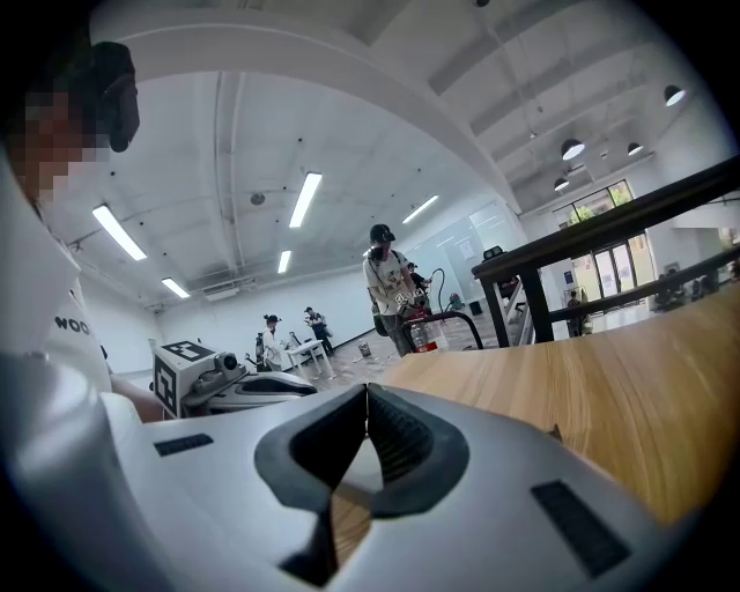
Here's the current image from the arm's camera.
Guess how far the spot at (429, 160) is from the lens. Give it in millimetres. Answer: 3399 millimetres
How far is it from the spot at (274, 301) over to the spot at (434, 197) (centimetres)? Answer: 539.8 centimetres
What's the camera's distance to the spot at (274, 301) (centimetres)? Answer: 511.3 centimetres
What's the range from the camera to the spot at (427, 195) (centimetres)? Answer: 482.3 centimetres
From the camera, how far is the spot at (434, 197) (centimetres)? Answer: 375.0 centimetres
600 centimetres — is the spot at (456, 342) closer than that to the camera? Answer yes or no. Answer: yes
